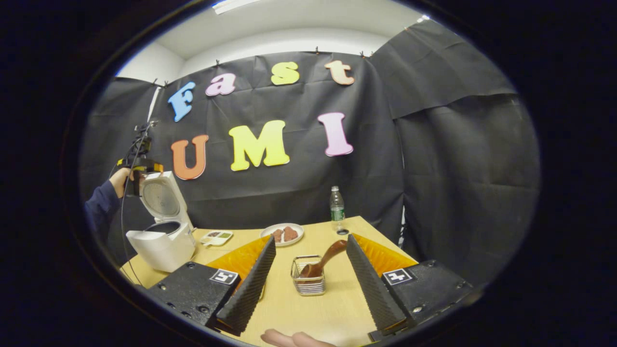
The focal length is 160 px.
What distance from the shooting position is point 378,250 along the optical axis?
0.10m

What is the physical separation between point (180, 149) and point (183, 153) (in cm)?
5.2

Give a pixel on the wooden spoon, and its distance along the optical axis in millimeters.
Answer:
(322, 262), 294 millimeters

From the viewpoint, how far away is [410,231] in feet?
2.75

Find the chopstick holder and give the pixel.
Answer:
(307,280)

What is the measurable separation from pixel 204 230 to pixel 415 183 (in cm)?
134.0

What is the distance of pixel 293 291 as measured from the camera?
0.31 metres

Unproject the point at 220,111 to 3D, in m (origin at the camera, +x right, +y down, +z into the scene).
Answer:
(-0.593, -0.491, 0.806)

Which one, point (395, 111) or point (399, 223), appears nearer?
point (395, 111)

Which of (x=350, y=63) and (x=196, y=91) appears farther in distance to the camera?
(x=350, y=63)

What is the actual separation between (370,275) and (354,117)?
95.0 centimetres

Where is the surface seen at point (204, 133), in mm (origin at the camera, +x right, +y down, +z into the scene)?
(-680, -318, 791)

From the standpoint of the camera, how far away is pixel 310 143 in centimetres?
87.3

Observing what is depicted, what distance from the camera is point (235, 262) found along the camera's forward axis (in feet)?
0.28

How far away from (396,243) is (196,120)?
175.3cm

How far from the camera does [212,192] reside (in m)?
0.80

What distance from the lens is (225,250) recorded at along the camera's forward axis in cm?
52.6

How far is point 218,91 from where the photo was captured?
0.78m
